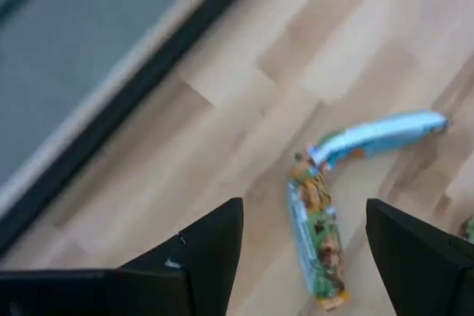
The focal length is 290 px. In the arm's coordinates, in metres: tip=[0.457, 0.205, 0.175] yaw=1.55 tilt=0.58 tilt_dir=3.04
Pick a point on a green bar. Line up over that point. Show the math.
Green bar: at (318, 239)
Where the gripper would land: (282, 219)
Offset right in the picture ~ 0.028 m
Offset up in the picture ~ -0.016 m
Picture right, in the arm's axes = (cos(yaw), sin(yaw)) = (cos(1.55), sin(1.55)) = (0.021, 1.000)
Picture up, in the arm's axes = (-sin(yaw), cos(yaw)) = (-1.000, 0.021)
Move = offset right * picture right + offset up * picture up = 0.028 * (0.021, 1.000) + (-0.016) * (-1.000, 0.021) = (0.017, 0.028) m
Target = tip + move = (0.457, 0.205) + (0.017, 0.028) = (0.474, 0.233) m
Distance to move = sqrt(0.017**2 + 0.028**2) = 0.033 m
Lined up to begin with (within 0.02 m)? 0.033 >= 0.02, so no
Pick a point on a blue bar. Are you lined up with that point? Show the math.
Blue bar: at (381, 132)
Where the gripper would land: (282, 219)
Offset right in the picture ~ 0.081 m
Offset up in the picture ~ 0.071 m
Picture right, in the arm's axes = (cos(yaw), sin(yaw)) = (cos(1.55), sin(1.55)) = (0.021, 1.000)
Picture up, in the arm's axes = (-sin(yaw), cos(yaw)) = (-1.000, 0.021)
Move = offset right * picture right + offset up * picture up = 0.081 * (0.021, 1.000) + 0.071 * (-1.000, 0.021) = (-0.069, 0.082) m
Target = tip + move = (0.457, 0.205) + (-0.069, 0.082) = (0.388, 0.287) m
Distance to move = sqrt((-0.069)**2 + 0.082**2) = 0.107 m
Lined up (within 0.02 m)? 0.107 >= 0.02, so no
